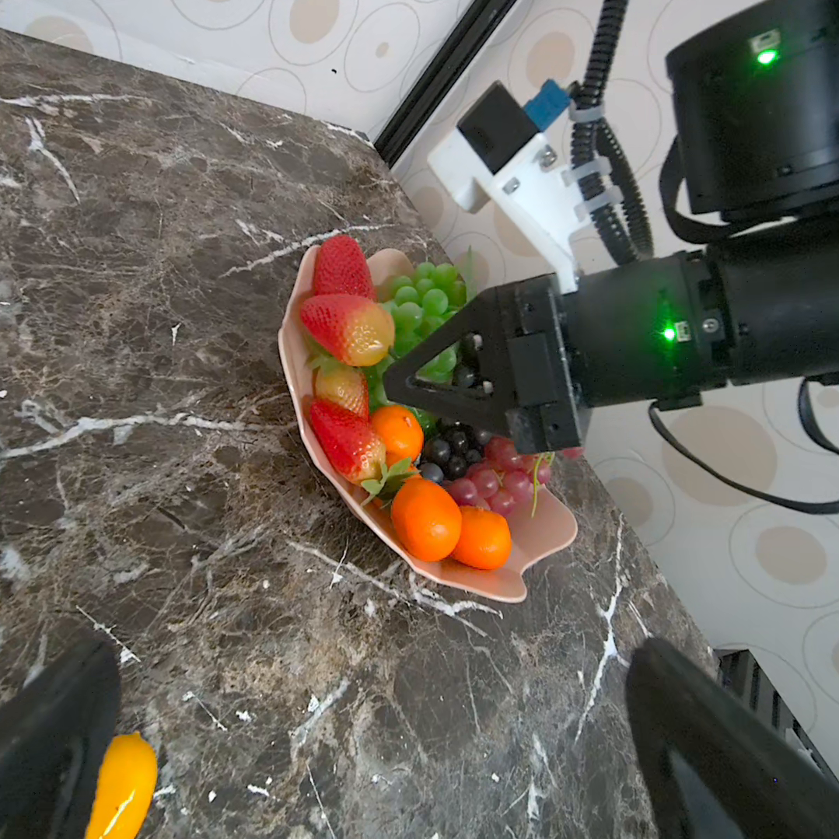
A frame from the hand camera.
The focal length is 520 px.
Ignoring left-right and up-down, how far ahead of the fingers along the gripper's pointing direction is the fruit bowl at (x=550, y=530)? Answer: I'd say 21.0 centimetres.
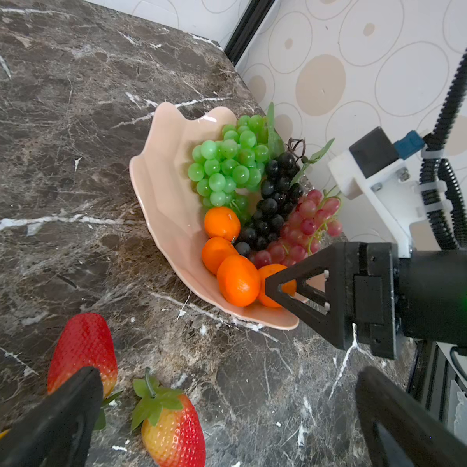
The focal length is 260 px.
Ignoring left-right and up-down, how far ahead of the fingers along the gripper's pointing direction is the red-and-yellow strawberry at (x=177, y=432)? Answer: I'd say 4.0 centimetres.
